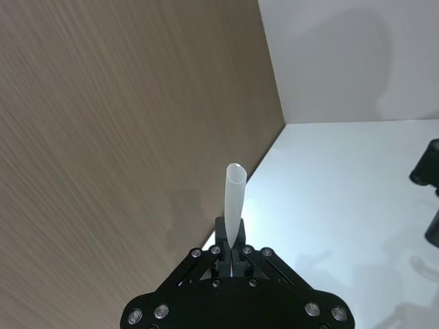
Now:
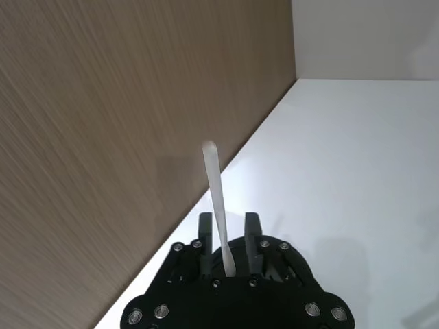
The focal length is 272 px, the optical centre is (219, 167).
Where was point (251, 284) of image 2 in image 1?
on the gripper
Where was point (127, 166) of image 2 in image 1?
[149, 219]
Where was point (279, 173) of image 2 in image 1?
[272, 210]
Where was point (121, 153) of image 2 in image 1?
[144, 209]
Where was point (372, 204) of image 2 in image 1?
[346, 233]
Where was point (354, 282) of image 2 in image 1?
hidden
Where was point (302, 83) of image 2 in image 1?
[290, 128]
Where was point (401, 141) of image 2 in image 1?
[371, 176]
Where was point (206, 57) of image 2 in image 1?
[204, 126]
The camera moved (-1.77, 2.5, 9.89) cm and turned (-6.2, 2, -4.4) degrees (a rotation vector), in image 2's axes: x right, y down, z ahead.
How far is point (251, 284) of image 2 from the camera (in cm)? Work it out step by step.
Match in image 1: it moves with the camera, so can't triangulate
Depth by eye ≈ 10.6 cm
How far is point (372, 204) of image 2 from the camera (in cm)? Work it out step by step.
Match in image 1: (346, 233)
Lens distortion: small
With the camera's turn undone = (346, 233) rotated by (6.2, -2, 4.4) degrees = (328, 211)
Shift in x = 328 - 372 = -44 px
Pixels from centre = 328 - 219 = 109 px
Depth = (focal length × move right - pixels from centre × move ahead) / shift = (272 × (-1.77) - 109 × 9.89) / (-44) = (-481.44 - 1078.01) / (-44) = -1559.45 / (-44) = 35.4 cm
